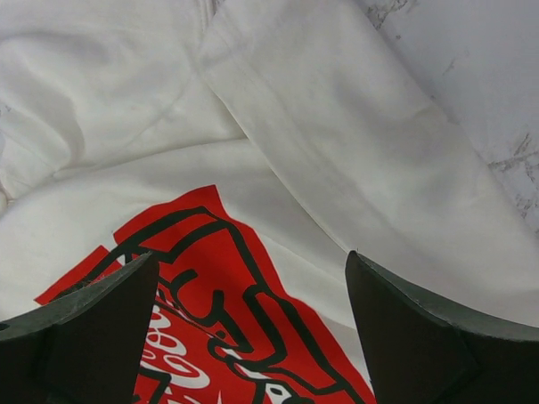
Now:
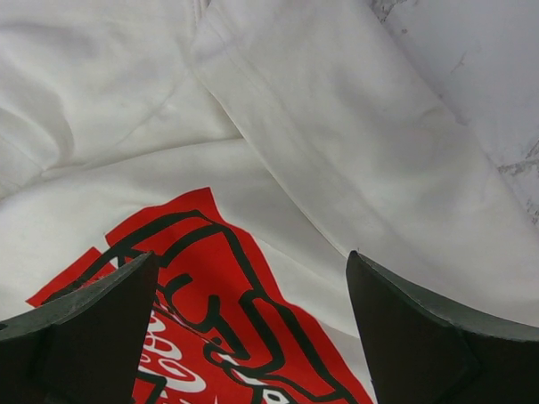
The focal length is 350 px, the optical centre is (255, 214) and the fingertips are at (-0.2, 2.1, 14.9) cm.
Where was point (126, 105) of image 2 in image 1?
[136, 108]
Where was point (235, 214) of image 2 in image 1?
[239, 211]
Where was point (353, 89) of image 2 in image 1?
[350, 91]
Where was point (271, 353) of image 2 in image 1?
[273, 346]
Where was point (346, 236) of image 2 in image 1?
[345, 230]
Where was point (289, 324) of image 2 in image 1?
[290, 317]
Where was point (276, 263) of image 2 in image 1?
[278, 258]
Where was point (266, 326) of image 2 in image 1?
[269, 319]
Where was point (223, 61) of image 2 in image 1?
[228, 65]
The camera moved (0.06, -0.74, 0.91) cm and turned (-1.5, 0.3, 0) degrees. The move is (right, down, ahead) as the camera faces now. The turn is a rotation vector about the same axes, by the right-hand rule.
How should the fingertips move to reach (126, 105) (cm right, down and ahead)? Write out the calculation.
Same point in image 1: (136, 108)
Lens distortion: small
With the camera's turn undone = (136, 108) rotated by (1.5, -0.3, 0) degrees = (133, 98)
Shift in x = 133 - 126 = 7 px, too small to triangulate
Depth by eye ≈ 22.5 cm
Right of the camera = (x - centre x) * depth / focal length = (126 - 255) * 22.5 / 350 = -8.3 cm
Down from the camera = (y - centre y) * depth / focal length = (105 - 214) * 22.5 / 350 = -7.0 cm
Offset = (right, down, depth) - fingertips = (-8.3, -7.0, 22.5) - (-0.2, 2.1, 14.9) = (-8.1, -9.1, 7.6) cm
Between the fingers? no
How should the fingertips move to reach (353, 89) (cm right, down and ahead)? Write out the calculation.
Same point in image 1: (350, 91)
Lens distortion: small
With the camera's turn undone = (350, 91) rotated by (1.5, -0.3, 0) degrees = (349, 81)
Shift in y = 81 - 89 = -8 px, too small to triangulate
Depth by eye ≈ 17.2 cm
Right of the camera = (x - centre x) * depth / focal length = (353 - 255) * 17.2 / 350 = 4.8 cm
Down from the camera = (y - centre y) * depth / focal length = (89 - 214) * 17.2 / 350 = -6.1 cm
Offset = (right, down, depth) - fingertips = (4.8, -6.1, 17.2) - (-0.2, 2.1, 14.9) = (5.0, -8.2, 2.3) cm
Between the fingers? no
